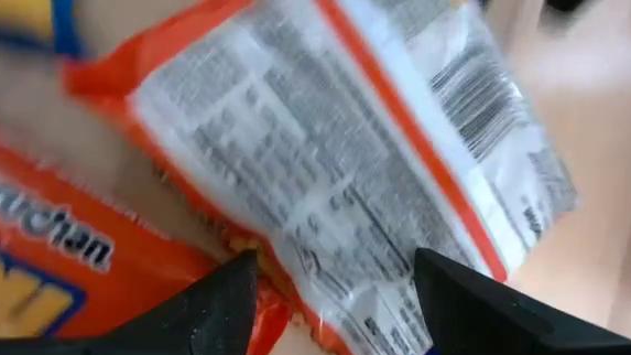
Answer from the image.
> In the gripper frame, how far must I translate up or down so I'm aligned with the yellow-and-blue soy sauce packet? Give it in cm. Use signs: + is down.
-6.8
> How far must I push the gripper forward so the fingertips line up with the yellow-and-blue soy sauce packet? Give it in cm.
1.4
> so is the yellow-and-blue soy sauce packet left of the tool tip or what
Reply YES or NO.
YES
